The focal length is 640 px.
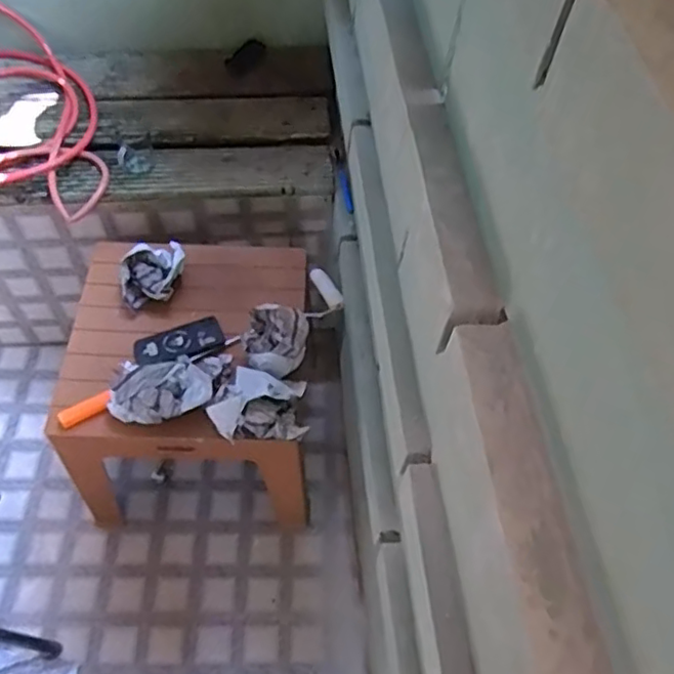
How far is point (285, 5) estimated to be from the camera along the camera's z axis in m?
1.497

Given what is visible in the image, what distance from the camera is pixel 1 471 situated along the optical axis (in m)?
1.585

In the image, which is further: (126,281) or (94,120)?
(94,120)

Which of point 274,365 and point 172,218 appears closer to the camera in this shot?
point 274,365

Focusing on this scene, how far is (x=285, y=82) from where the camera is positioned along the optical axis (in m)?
1.511

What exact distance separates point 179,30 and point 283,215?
0.509 m

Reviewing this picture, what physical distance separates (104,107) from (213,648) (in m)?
1.244

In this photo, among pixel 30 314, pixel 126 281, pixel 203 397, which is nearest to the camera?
pixel 203 397

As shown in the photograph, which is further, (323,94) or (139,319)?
(323,94)

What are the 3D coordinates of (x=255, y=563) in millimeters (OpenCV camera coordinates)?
(-188, 523, 1487)

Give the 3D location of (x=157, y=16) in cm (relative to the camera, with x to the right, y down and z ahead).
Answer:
(-41.8, -74.5, 150.0)

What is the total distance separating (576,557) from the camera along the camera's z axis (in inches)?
16.45

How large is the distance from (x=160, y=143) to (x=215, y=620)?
105.3 centimetres

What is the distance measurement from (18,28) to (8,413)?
3.051ft

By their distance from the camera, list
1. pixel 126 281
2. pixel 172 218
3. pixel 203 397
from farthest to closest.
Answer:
pixel 172 218
pixel 126 281
pixel 203 397

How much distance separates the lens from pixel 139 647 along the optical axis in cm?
139.1

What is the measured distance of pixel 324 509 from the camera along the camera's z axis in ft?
5.154

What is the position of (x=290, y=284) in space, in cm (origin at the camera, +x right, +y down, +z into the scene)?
(-9.8, -11.1, 136.0)

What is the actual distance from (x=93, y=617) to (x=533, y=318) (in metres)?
1.326

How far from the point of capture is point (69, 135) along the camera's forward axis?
4.652 ft

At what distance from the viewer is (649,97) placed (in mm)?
248

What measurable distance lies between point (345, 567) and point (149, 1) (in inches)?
54.66

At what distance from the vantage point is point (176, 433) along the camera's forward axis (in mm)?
1166
